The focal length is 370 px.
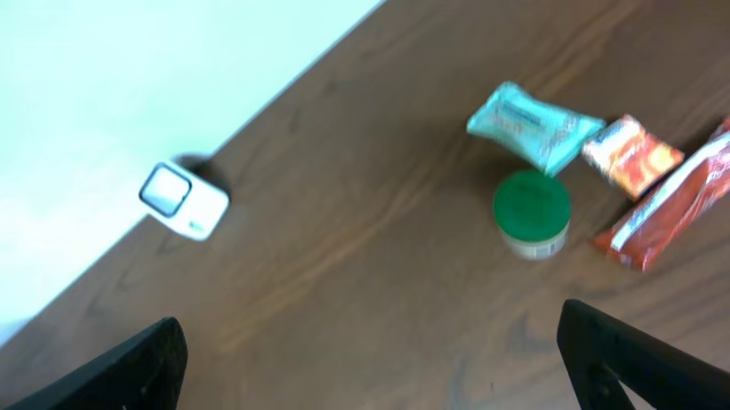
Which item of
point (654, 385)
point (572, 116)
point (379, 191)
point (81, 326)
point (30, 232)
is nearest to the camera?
point (654, 385)

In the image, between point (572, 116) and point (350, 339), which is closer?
point (572, 116)

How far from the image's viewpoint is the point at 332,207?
0.532m

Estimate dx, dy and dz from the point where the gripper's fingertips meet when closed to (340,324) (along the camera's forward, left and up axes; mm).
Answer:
(371, 27, -117)

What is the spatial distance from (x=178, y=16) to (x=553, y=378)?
63.1 cm

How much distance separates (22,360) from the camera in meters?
0.730

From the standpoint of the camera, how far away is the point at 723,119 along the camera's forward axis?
14.39 inches

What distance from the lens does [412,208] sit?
47.8 centimetres

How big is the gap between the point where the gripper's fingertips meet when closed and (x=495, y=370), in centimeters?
33.9

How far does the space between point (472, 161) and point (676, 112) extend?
21.2 cm

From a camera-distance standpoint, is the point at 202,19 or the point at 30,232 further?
the point at 30,232

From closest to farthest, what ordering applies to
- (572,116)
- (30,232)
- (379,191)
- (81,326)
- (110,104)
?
(572,116) → (379,191) → (110,104) → (30,232) → (81,326)

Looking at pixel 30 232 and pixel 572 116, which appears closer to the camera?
pixel 572 116

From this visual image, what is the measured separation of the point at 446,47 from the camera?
0.548 metres

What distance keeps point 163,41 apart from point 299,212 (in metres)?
0.310

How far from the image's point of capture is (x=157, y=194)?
0.593m

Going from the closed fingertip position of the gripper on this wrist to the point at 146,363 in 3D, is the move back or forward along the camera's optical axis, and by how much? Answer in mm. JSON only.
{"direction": "back", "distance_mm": 17}

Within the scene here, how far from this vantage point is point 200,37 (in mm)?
540

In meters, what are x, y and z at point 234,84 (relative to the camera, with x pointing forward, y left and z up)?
(0.617, 0.213, 0.199)

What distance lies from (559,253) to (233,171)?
52.2 cm

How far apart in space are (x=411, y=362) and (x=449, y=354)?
4.5cm

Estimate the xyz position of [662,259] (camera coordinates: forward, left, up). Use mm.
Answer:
(347, -284, -53)

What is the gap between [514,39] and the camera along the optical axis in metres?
0.503

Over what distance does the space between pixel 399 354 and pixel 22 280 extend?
745 mm

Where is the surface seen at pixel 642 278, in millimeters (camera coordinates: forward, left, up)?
(348, -267, -71)

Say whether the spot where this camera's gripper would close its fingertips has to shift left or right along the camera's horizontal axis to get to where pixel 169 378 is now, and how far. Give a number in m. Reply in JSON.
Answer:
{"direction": "left", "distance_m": 0.045}

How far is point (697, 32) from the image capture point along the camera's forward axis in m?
0.405
